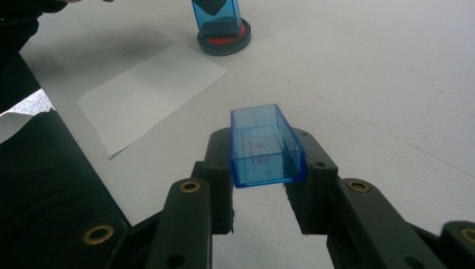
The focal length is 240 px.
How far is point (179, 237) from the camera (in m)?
0.053
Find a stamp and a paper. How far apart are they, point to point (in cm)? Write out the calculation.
Stamp: pixel (217, 16), depth ≈ 27.6 cm
Paper: pixel (150, 85), depth ≈ 28.5 cm
Gap in the image plane ≈ 11.1 cm
Depth gap = 28.5 − 27.6 = 0.9 cm
Total distance = √(gap in the image plane² + depth gap²) = √(11.1² + 0.9²) = 11.1 cm
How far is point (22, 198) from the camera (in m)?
0.210
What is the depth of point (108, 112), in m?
0.270
